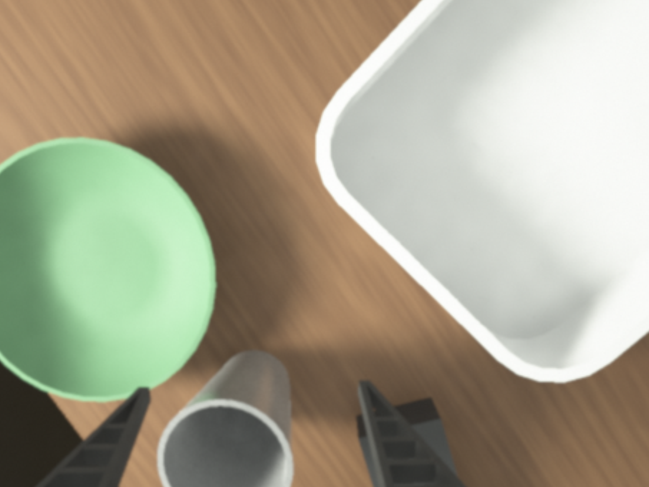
Prompt: Estimate how far from the lens the cup near (x=232, y=444) is. In centimetres, please.
Response: 32.0 centimeters.

Prompt: Estimate how far from the lens the bin near (x=578, y=119) is. In centimetres, please.
Response: 33.4 centimeters.

Prompt: Estimate how far from the lens the bowl near (x=86, y=269) is. In centimetres, please.
Response: 34.8 centimeters.

Prompt: Estimate how far from the lens the point at (x=292, y=55) is. In centimetres, please.
Response: 33.4 centimeters.

Prompt: Estimate how far from the lens the point at (x=562, y=360) is. In centimetres, please.
Response: 30.7 centimeters.

Prompt: Estimate how far from the lens the point at (x=374, y=291) is. In centimetres, please.
Response: 35.1 centimeters.

